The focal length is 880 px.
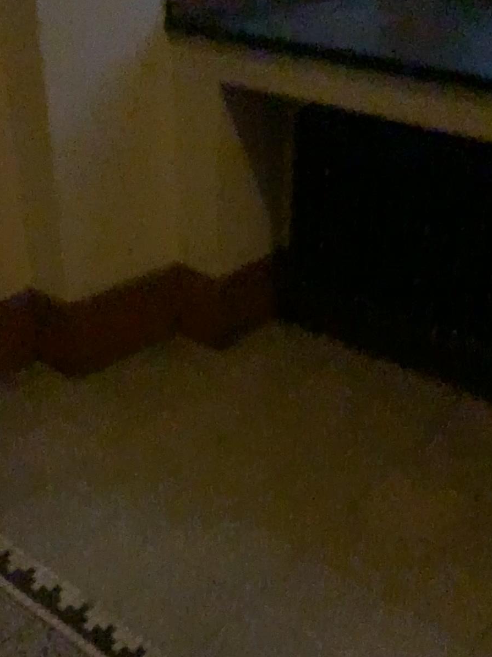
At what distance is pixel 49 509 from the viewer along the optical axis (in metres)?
2.01

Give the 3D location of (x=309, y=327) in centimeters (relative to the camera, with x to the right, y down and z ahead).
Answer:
(19, 0, 274)

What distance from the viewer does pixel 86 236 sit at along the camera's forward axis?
242cm

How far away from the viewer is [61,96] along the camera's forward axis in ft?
7.24

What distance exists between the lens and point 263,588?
71.4 inches

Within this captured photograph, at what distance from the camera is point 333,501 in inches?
80.9

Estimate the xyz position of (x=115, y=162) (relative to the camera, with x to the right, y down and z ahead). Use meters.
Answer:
(-0.35, -0.44, 2.38)

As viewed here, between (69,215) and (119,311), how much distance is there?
12.9 inches

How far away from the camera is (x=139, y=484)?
2.09m

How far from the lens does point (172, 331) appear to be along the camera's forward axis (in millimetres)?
2695

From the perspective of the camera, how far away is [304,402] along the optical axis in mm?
2406

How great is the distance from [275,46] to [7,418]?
1211 millimetres

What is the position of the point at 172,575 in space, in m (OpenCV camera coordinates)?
(-0.15, 0.52, 1.84)

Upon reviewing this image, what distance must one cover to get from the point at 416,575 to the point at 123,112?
137 cm

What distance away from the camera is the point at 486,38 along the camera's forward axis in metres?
2.63
